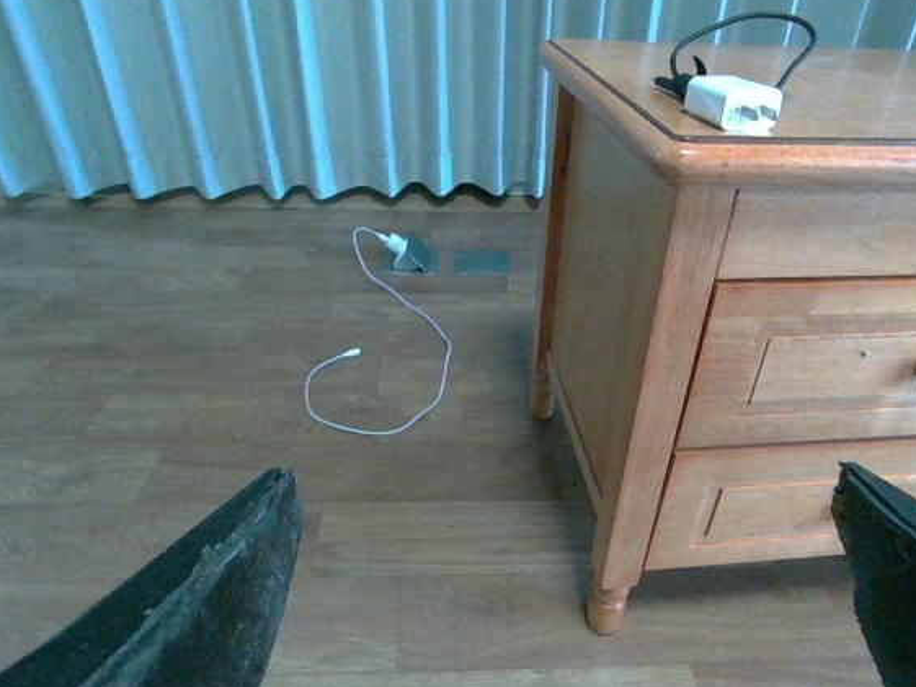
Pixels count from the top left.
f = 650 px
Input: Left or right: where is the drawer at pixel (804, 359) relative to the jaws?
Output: right
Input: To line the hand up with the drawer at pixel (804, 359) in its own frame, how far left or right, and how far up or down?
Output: 224 mm to the right; 169 mm down
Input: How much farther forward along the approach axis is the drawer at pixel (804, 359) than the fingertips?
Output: about 343 mm
